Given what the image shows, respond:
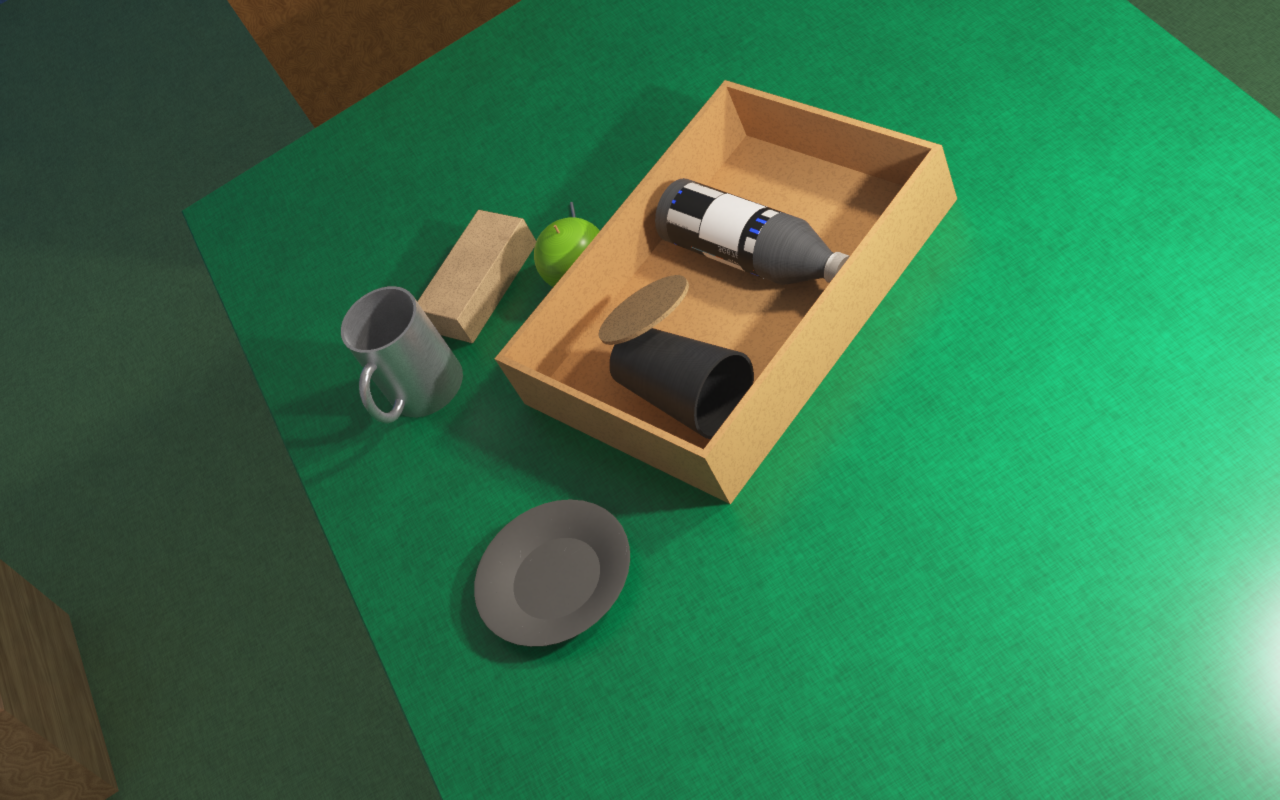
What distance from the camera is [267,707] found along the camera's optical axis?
2692mm

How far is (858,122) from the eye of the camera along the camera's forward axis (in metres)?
1.624

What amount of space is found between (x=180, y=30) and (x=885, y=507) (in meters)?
2.908

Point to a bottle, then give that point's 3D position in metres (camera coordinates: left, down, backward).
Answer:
(744, 234), at (-0.098, -0.156, -1.604)

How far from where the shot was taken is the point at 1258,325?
4.707ft

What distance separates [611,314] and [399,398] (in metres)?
0.232

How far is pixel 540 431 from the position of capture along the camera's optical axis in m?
1.633

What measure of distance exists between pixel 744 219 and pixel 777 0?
1.271ft

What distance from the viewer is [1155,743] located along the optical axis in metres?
1.257

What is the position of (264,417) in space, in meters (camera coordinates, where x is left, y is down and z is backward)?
(0.678, 0.032, -3.074)

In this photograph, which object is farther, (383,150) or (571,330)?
(383,150)

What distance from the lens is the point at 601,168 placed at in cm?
181.9

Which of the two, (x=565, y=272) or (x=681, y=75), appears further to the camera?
(x=681, y=75)

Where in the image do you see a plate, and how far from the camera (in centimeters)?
(552,572), 152.7 centimeters

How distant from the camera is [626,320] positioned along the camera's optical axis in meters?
1.578

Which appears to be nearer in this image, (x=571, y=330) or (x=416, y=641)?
(x=416, y=641)

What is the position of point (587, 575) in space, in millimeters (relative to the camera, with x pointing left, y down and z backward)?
(47, 156, -1512)

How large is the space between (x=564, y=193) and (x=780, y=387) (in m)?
0.427

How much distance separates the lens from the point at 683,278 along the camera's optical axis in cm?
158.1
